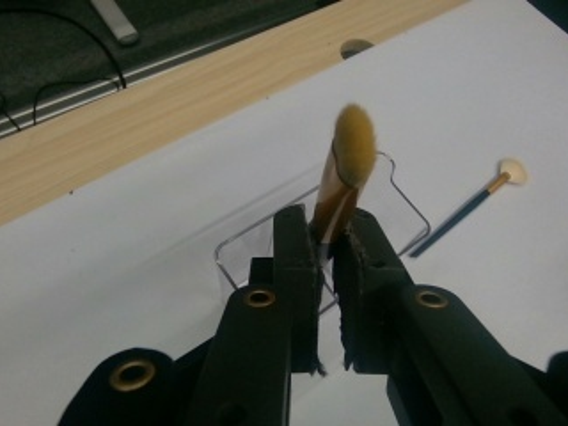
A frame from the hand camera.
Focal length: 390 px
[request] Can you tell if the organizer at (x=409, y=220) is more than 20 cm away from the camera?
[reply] Yes
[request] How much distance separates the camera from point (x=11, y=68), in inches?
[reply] 47 in
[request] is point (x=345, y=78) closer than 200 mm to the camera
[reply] No
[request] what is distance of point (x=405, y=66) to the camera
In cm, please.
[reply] 42 cm
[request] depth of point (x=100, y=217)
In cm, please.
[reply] 31 cm
